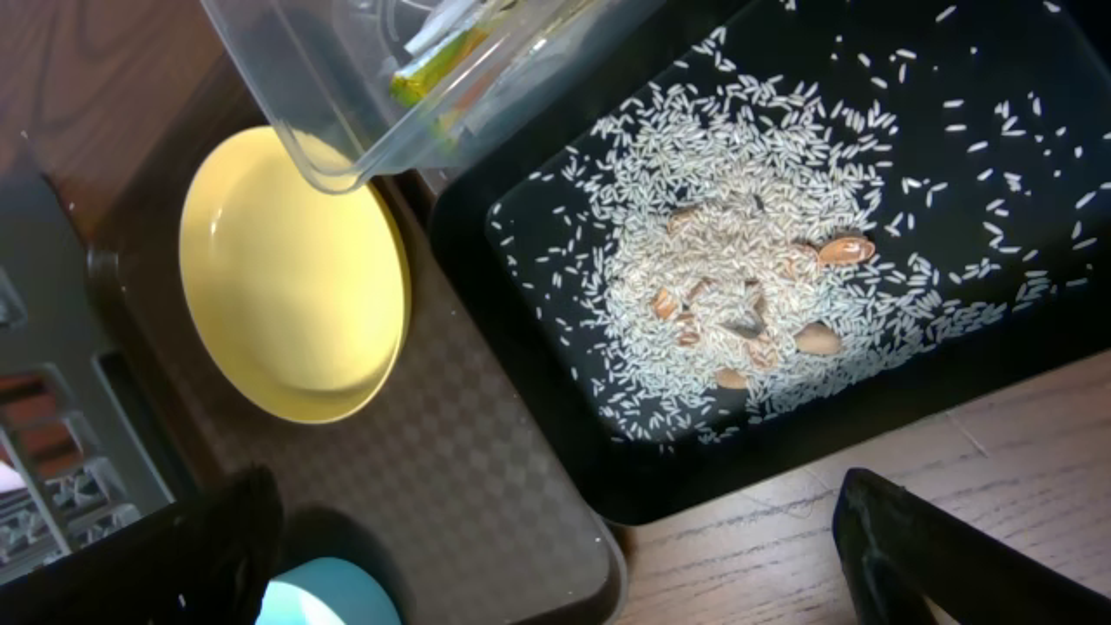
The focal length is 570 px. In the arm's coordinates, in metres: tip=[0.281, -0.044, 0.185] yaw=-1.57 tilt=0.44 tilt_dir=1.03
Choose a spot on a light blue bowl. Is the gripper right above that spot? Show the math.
Light blue bowl: at (325, 592)
Where the gripper would land: (703, 308)
Offset right in the image ≈ -0.221 m
Offset up in the image ≈ -0.200 m
Image right, in the arm's axes = (cos(yaw), sin(yaw)) = (cos(-1.57), sin(-1.57)) = (0.001, -1.000)
Image up, in the arm's axes = (-sin(yaw), cos(yaw)) = (1.000, 0.001)
Move = offset right × image right + offset up × image up = -0.221 × (0.001, -1.000) + (-0.200) × (1.000, 0.001) = (-0.200, 0.221) m
Target = tip + move = (0.281, -0.044) + (-0.200, 0.221) = (0.081, 0.177) m
Distance to move = √((-0.200)² + 0.221²) = 0.298 m
Lined up (within 0.02 m)? 0.298 ≥ 0.02, so no
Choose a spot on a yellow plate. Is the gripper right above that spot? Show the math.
Yellow plate: at (295, 271)
Where the gripper would land: (703, 308)
Offset right in the image ≈ -0.258 m
Offset up in the image ≈ 0.003 m
Image right, in the arm's axes = (cos(yaw), sin(yaw)) = (cos(-1.57), sin(-1.57)) = (0.001, -1.000)
Image up, in the arm's axes = (-sin(yaw), cos(yaw)) = (1.000, 0.001)
Move = offset right × image right + offset up × image up = -0.258 × (0.001, -1.000) + 0.003 × (1.000, 0.001) = (0.003, 0.258) m
Target = tip + move = (0.281, -0.044) + (0.003, 0.258) = (0.284, 0.214) m
Distance to move = √(0.003² + 0.258²) = 0.258 m
Lined up (within 0.02 m)? 0.258 ≥ 0.02, so no
